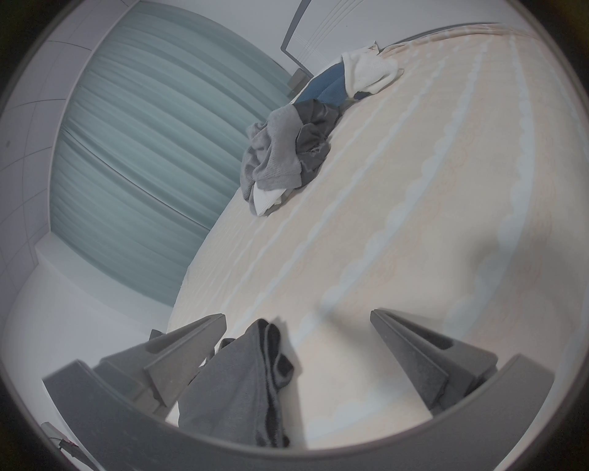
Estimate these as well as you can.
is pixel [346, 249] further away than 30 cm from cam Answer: Nope.
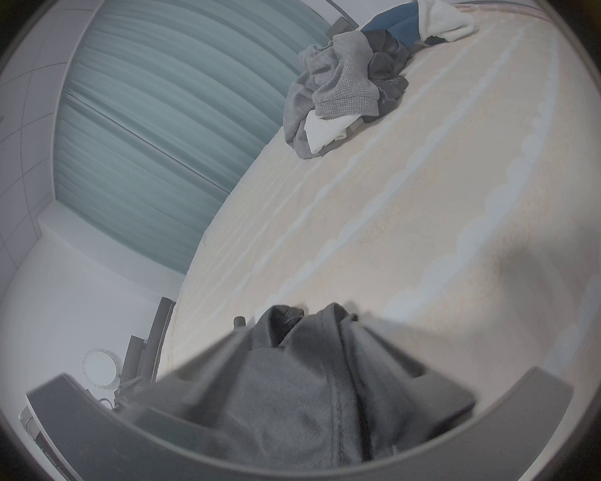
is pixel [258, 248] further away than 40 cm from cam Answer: Nope.
